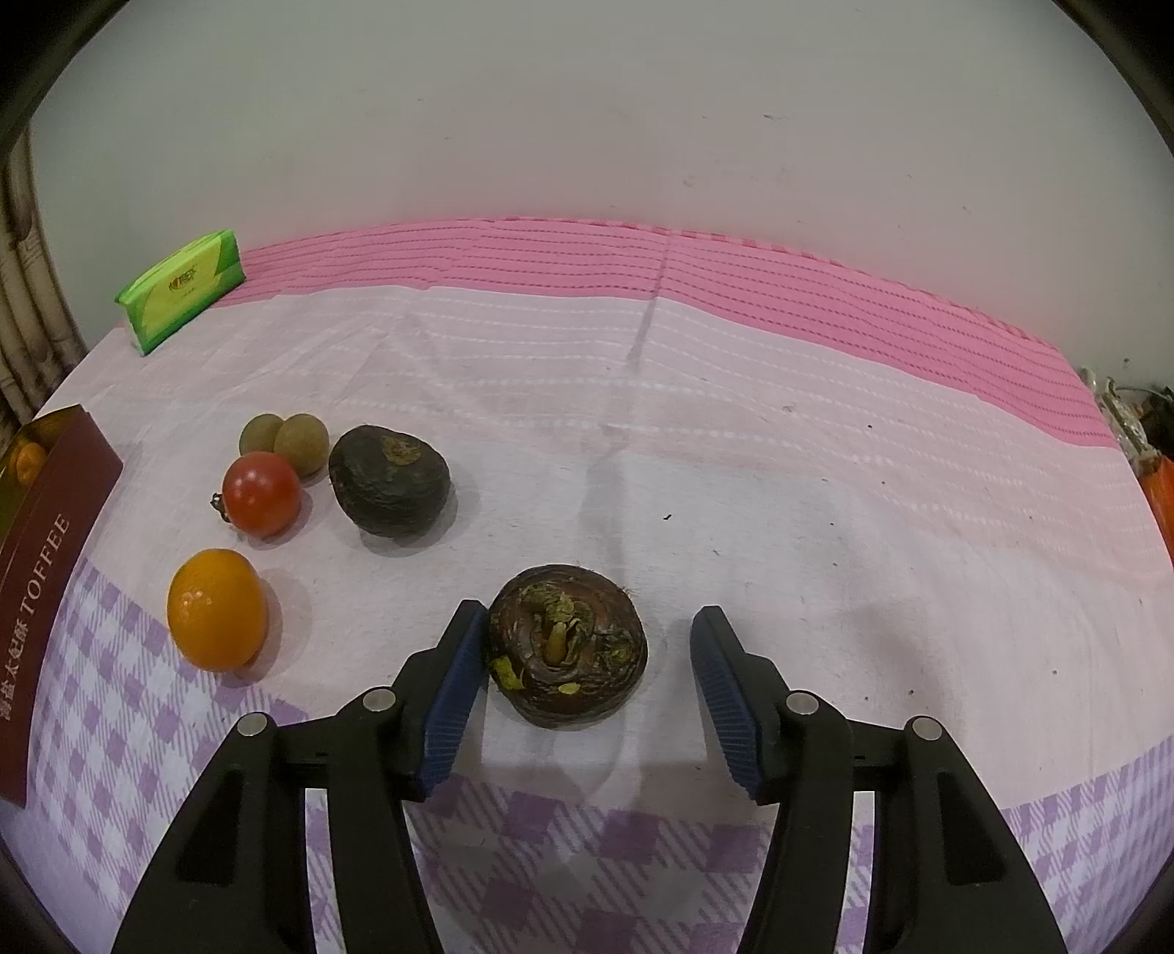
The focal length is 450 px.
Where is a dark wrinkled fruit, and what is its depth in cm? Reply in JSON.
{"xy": [564, 643], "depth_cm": 9.7}
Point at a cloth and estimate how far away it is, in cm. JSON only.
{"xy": [907, 505], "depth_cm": 15.4}
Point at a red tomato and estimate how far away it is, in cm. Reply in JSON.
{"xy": [263, 492], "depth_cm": 12.6}
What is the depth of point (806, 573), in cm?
13.4
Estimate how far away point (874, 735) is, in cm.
6.5
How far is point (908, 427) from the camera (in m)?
0.187
